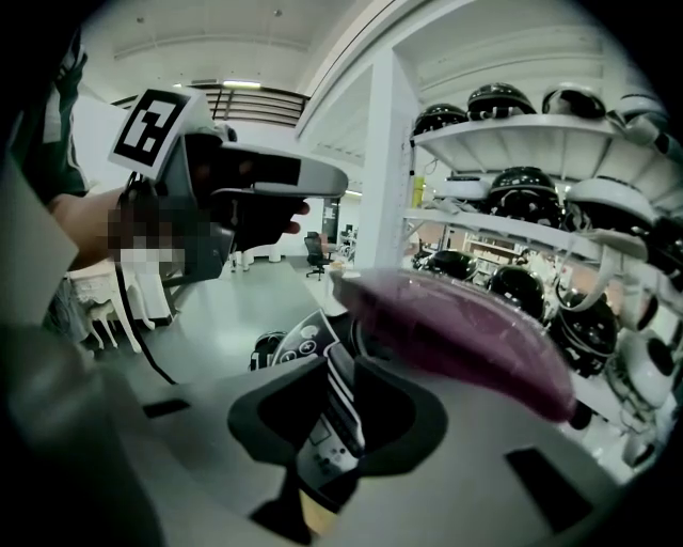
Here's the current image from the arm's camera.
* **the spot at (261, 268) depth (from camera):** 3.44 m.
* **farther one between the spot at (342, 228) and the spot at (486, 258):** The spot at (342, 228).
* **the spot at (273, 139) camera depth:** 2.33 m.
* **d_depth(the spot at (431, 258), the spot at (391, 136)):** 0.22 m.
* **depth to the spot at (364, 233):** 0.99 m.
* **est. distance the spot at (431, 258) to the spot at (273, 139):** 3.34 m.
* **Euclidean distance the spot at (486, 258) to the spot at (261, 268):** 5.92 m.
